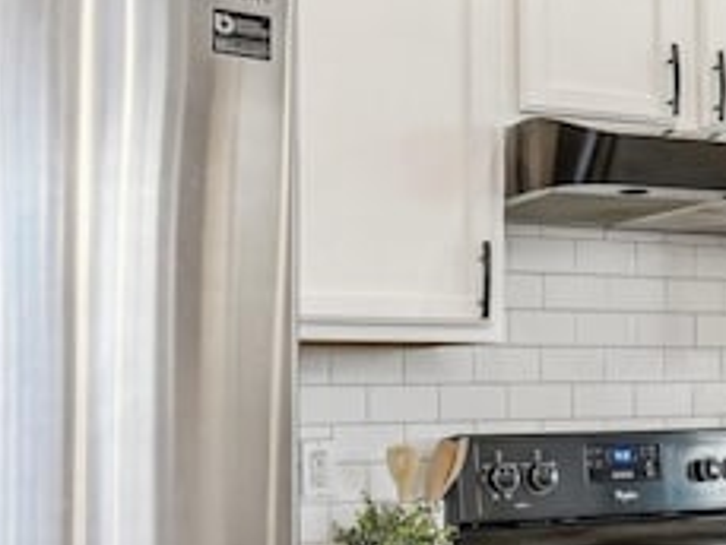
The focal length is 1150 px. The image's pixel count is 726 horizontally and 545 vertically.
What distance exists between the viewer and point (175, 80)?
4.53 ft

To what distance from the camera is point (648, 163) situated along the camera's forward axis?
2.03 m

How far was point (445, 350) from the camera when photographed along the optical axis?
2437 millimetres

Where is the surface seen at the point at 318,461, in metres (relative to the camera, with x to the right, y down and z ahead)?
(-0.09, 0.38, 2.30)

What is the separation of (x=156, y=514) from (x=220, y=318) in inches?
9.5

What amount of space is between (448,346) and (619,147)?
604 millimetres

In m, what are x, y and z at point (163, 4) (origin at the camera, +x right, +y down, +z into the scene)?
(-0.23, -0.31, 1.39)

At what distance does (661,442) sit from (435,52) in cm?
98

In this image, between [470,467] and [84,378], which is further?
[470,467]

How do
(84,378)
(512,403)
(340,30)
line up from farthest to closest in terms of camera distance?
(512,403) → (340,30) → (84,378)

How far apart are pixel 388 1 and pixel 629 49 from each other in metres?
0.51

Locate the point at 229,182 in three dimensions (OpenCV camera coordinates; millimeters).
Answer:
(-158, -105, 1398)

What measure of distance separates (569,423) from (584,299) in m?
0.28

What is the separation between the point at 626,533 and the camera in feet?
7.88

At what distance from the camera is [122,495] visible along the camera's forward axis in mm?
1299

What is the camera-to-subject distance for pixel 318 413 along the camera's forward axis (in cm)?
232

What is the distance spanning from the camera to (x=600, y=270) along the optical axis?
2.59 metres

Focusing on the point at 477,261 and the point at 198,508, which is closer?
the point at 198,508

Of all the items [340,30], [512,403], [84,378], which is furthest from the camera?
[512,403]

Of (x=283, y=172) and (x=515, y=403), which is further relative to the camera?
(x=515, y=403)

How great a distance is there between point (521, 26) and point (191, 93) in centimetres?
100

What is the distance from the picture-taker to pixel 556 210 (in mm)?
2379

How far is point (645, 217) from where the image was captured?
2.44 meters
